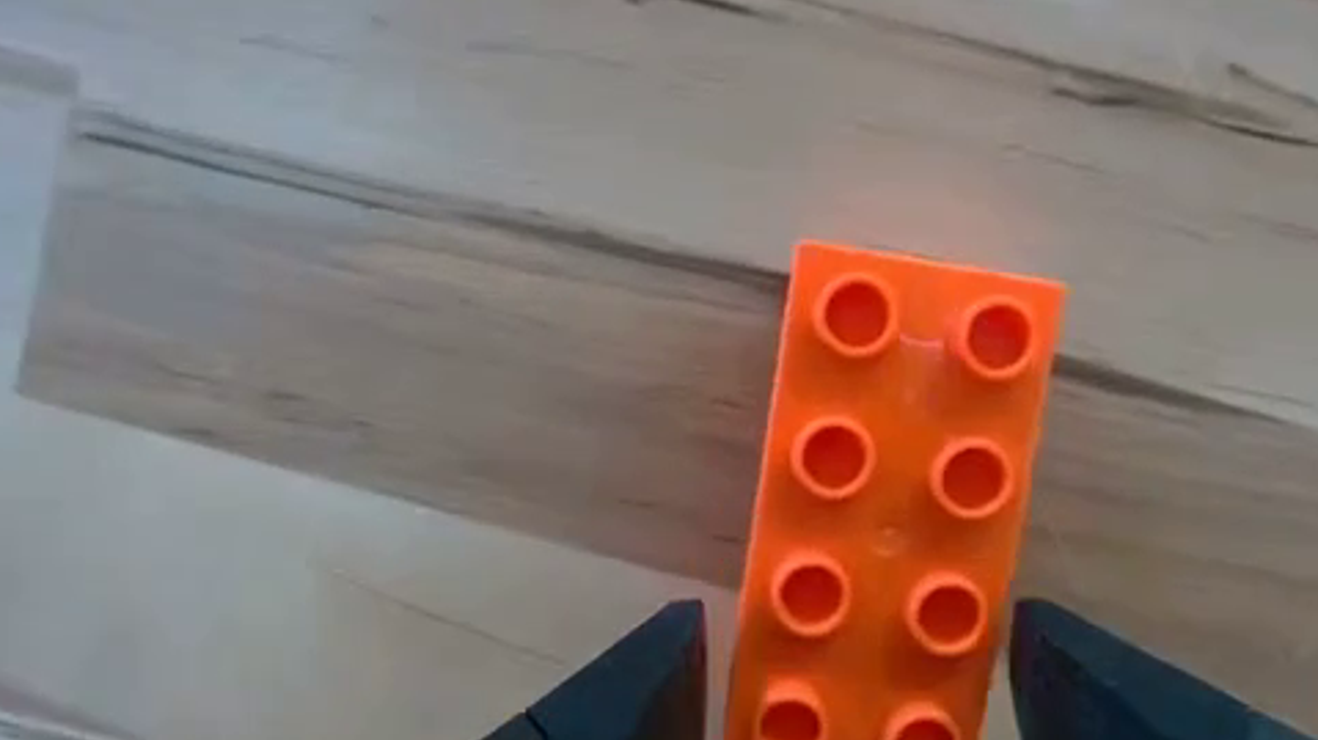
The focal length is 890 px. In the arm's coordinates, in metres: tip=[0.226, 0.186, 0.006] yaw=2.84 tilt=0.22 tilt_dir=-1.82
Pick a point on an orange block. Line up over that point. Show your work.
Orange block: at (892, 510)
Where the gripper would land: (869, 634)
Error right in the image ≈ 0.002 m
Error up in the image ≈ 0.016 m
Image right, in the arm's axes = (cos(yaw), sin(yaw)) = (cos(2.84), sin(2.84)) = (-0.955, 0.297)
Image up, in the arm's axes = (-sin(yaw), cos(yaw)) = (-0.297, -0.955)
Move = error right · image right + error up · image up = 0.002 · (-0.955, 0.297) + 0.016 · (-0.297, -0.955) = (-0.007, -0.015) m
Target = tip + move = (0.226, 0.186) + (-0.007, -0.015) = (0.219, 0.171) m
Distance to move = √((-0.007)² + (-0.015)²) = 0.017 m
Lined up to begin with (within 0.02 m)? 0.017 < 0.02, so yes
